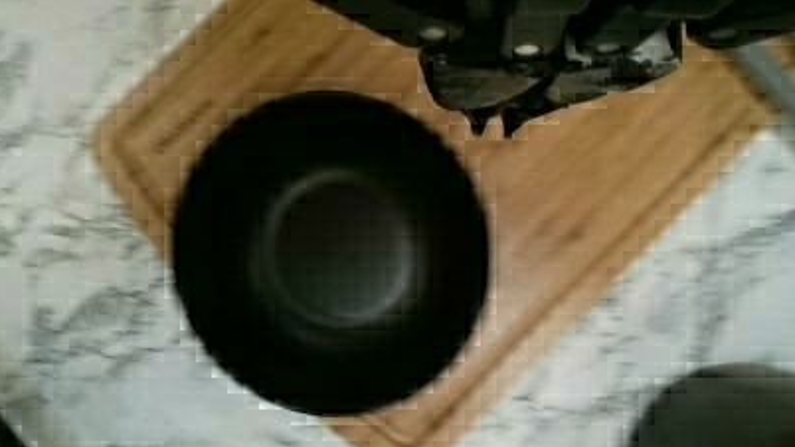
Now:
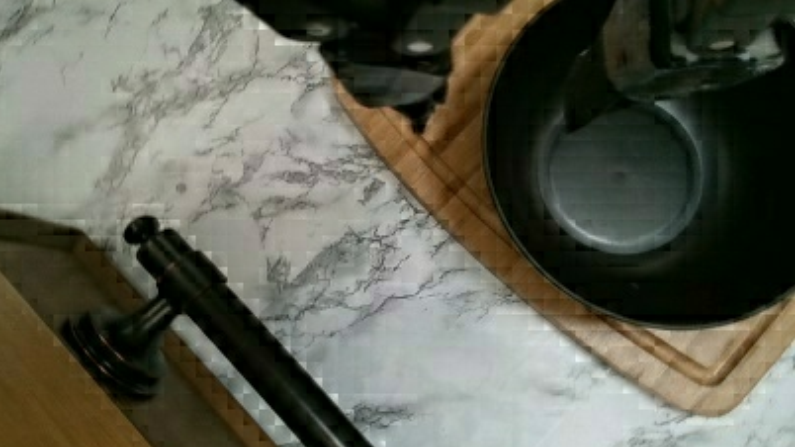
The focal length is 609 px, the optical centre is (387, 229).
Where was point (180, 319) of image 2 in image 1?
out of view
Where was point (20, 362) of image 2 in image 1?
out of view
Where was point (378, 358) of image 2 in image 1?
[129, 404]
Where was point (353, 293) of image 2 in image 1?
[109, 343]
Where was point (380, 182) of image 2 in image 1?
[140, 241]
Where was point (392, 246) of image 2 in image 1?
[147, 301]
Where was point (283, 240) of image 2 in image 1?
[51, 289]
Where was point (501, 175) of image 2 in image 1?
[209, 259]
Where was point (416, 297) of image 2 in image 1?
[166, 350]
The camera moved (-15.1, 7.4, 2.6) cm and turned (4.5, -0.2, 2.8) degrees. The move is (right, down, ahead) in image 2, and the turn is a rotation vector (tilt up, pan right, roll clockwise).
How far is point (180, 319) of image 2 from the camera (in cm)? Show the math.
Same point in image 1: out of view, so can't triangulate
Estimated depth ≈ 36.2 cm
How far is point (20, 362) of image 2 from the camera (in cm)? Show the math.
Same point in image 1: out of view, so can't triangulate
Estimated depth ≈ 22.4 cm
